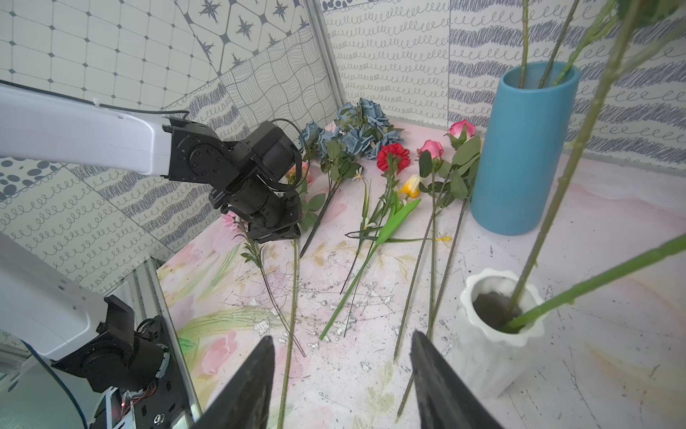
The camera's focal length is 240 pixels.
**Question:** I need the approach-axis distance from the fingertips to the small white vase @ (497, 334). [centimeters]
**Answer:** About 4.4 cm along the axis.

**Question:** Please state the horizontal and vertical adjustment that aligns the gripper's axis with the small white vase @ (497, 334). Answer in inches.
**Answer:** It's 4.0 in right and 2.0 in down in the gripper's frame.

